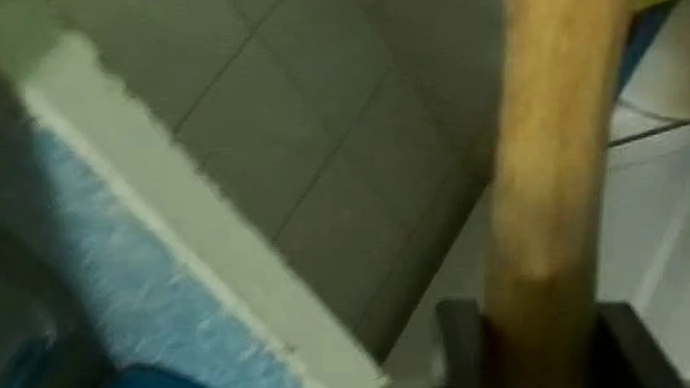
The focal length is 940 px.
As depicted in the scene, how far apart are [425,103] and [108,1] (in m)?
0.28

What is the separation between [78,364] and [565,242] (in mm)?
271

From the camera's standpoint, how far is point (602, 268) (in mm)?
561

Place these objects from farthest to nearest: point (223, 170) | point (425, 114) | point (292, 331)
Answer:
point (425, 114), point (223, 170), point (292, 331)

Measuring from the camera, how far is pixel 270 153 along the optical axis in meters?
0.64

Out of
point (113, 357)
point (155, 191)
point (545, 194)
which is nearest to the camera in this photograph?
point (545, 194)

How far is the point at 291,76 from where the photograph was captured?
2.145ft

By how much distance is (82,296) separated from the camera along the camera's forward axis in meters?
0.34

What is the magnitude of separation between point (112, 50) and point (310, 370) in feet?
1.08

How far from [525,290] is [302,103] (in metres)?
0.52

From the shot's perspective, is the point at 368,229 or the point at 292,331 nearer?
the point at 292,331

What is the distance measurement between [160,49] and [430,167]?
0.26 metres

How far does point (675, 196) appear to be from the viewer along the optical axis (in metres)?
0.57

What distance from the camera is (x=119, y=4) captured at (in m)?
0.56

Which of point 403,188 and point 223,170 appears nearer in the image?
point 223,170

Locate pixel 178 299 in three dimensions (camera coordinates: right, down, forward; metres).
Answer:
(-0.051, 0.032, 0.286)

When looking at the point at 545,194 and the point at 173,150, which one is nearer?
the point at 545,194

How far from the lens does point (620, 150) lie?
64.7cm

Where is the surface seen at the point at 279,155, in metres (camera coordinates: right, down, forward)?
(-0.044, -0.026, 0.646)

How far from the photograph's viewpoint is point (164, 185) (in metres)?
0.25

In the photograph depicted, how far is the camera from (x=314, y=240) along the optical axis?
667 millimetres

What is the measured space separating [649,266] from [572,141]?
0.41 m

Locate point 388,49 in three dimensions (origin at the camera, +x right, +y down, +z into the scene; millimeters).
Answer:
(33, -109, 722)
